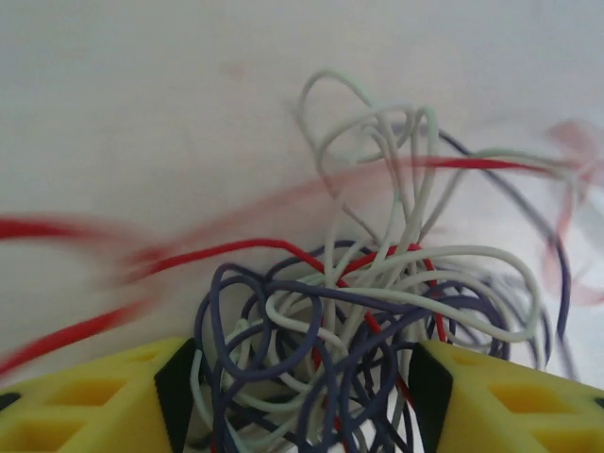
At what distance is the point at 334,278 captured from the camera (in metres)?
0.096

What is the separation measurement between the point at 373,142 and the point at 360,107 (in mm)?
11

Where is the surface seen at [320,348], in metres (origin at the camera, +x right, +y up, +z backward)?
(0.005, -0.029, -0.088)

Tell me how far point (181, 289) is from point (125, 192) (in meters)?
0.027

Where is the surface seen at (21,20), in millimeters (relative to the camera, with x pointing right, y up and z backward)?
(-61, 45, -80)

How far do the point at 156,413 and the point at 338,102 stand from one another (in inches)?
3.49

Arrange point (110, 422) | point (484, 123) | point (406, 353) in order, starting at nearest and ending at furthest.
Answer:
point (110, 422), point (406, 353), point (484, 123)

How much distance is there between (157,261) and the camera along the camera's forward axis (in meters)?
0.091

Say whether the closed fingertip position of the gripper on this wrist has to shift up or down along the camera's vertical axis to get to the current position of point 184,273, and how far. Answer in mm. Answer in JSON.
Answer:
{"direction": "up", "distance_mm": 22}

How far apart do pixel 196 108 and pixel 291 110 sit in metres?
0.025

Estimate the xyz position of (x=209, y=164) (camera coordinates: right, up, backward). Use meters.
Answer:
(-0.023, 0.016, -0.095)

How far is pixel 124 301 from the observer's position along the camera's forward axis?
0.089 metres

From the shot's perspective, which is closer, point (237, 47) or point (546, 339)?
point (237, 47)

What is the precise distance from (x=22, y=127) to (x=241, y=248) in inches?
2.21

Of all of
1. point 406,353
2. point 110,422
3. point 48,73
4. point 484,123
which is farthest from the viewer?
point 484,123

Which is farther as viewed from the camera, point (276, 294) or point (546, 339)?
point (546, 339)

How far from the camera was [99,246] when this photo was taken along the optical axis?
8.7cm

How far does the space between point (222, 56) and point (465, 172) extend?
0.275ft

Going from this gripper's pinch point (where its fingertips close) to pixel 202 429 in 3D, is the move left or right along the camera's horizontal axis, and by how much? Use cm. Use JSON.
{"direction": "left", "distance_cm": 2.7}

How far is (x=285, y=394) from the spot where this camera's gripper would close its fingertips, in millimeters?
15

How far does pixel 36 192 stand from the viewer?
0.269 ft

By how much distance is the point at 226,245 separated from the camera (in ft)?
0.318

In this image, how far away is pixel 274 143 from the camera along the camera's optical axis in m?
0.100

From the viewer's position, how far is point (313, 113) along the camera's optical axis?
0.104 m

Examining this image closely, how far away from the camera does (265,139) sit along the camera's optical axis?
0.099 m

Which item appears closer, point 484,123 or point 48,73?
point 48,73

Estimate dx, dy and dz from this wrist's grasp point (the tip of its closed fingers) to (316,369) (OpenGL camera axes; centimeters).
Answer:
(0.3, -0.3, 0.0)
